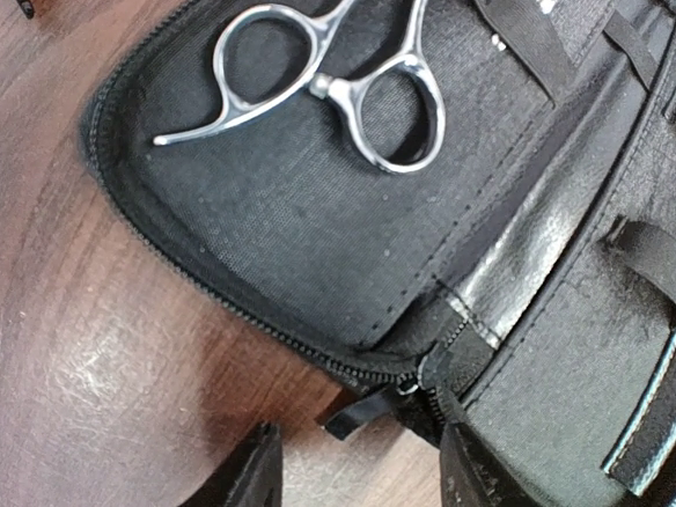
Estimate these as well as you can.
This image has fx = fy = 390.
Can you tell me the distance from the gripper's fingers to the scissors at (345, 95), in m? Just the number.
0.085
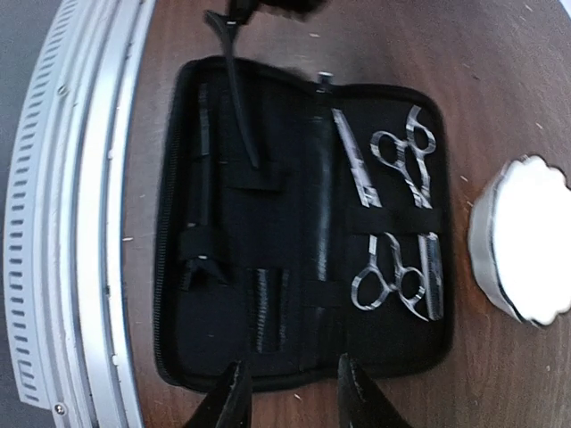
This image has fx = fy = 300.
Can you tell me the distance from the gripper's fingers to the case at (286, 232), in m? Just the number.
0.108
